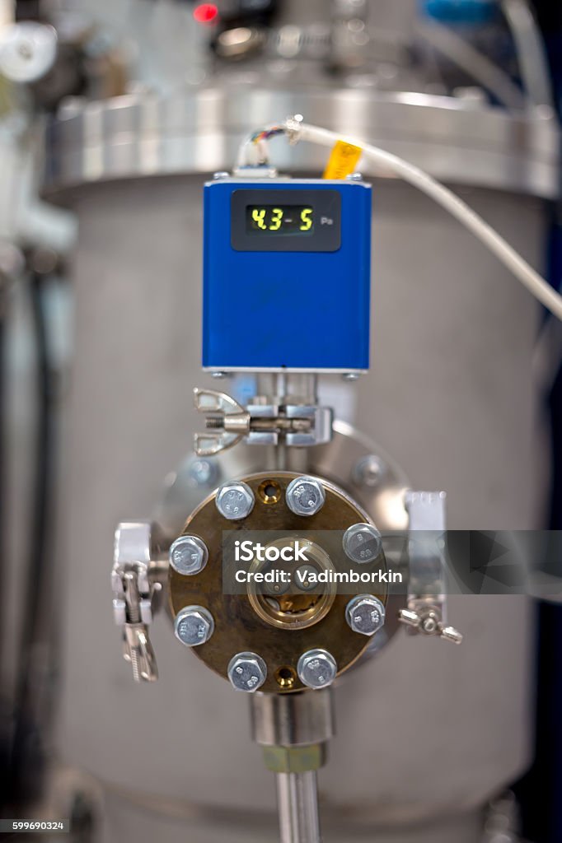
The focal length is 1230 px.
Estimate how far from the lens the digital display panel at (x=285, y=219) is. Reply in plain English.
50.2 cm.

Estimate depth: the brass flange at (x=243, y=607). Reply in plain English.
48.3 cm from the camera.

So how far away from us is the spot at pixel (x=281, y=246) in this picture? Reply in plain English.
50.3 cm, roughly.

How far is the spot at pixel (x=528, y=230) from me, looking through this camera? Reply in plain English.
The camera is 70.2 cm from the spot at pixel (x=528, y=230).

